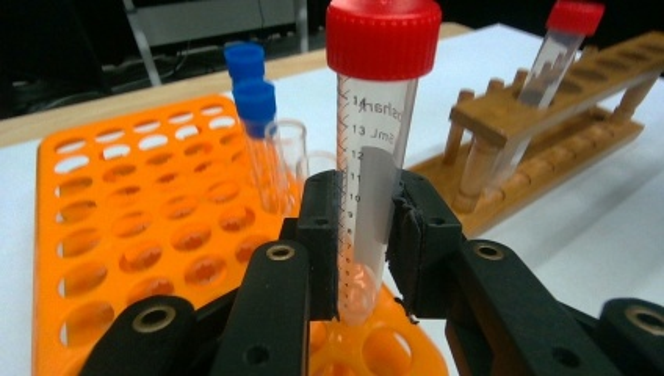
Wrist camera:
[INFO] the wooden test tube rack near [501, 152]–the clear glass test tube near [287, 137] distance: 12.8 cm
